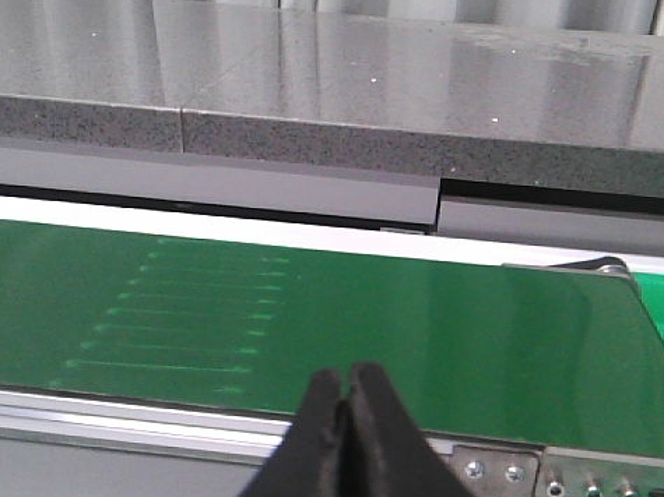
- What's the distance to the surface at (x=418, y=298) from the camera position in mm? Reply in plain English.
- Roughly 370mm.
- Which of the surface at (x=418, y=179) and the surface at (x=466, y=363) is at the front, depth-wise? Reply in plain English.
- That's the surface at (x=466, y=363).
- How far is the surface at (x=397, y=345) from where the picture was taken in mm? Reply in plain English.
- Around 332mm.
- What's the depth to the surface at (x=161, y=240) in mm? Reply in plain English.
- Approximately 416mm.
- What's the distance from my viewpoint to the surface at (x=28, y=439) in mm? Reply in plain English.
- Looks like 312mm.
